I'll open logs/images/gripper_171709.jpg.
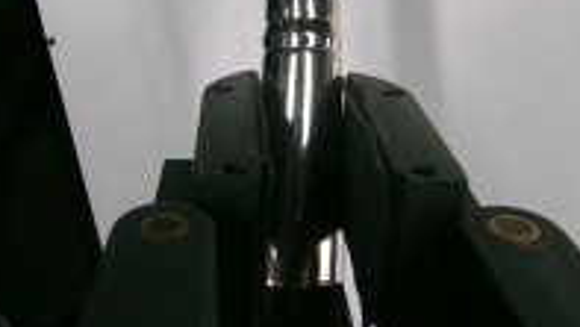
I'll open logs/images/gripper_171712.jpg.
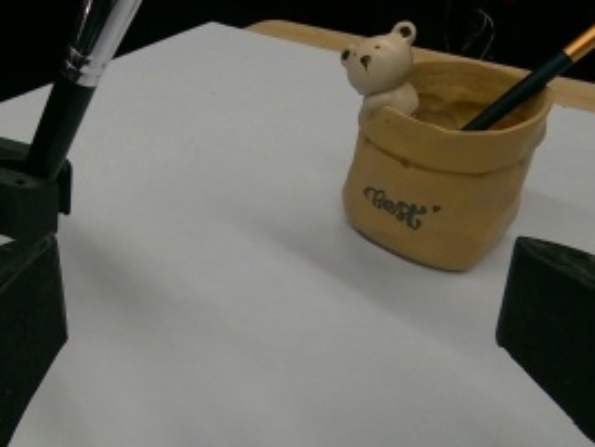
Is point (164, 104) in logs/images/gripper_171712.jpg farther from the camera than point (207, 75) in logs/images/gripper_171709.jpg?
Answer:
yes
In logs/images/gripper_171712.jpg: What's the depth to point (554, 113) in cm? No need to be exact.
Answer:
37 cm
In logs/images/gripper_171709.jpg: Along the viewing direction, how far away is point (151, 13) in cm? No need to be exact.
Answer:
19 cm
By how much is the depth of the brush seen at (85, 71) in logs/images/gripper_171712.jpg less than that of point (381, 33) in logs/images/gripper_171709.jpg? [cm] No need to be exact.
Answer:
5 cm
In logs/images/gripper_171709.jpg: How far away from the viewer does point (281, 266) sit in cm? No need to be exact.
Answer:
9 cm
